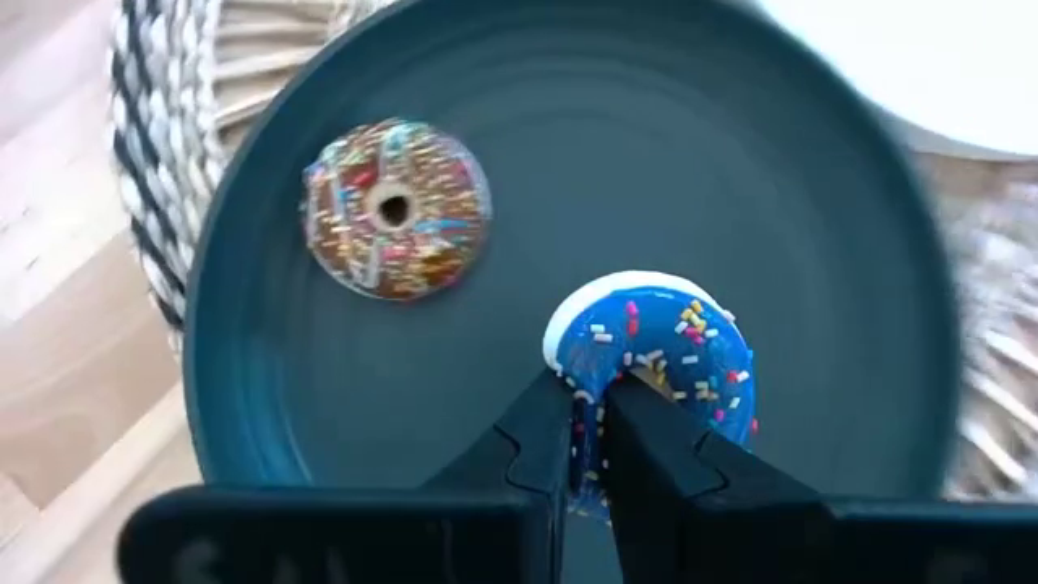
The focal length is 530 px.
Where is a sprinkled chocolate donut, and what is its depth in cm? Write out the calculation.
Location: (398, 195)
Edges: (305, 231), (486, 190)
Size in the image = √((486 − 305)² + (231 − 190)²) = 186 px
Actual size ≈ 4.9 cm
Distance from the camera = focal length × actual size ÷ size in the image = 530 × 4.9 ÷ 186 = 14.0 cm
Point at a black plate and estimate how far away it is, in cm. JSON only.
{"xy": [686, 156], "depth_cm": 16.2}
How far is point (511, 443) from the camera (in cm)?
6.9
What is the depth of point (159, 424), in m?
0.150
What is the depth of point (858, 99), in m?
0.146
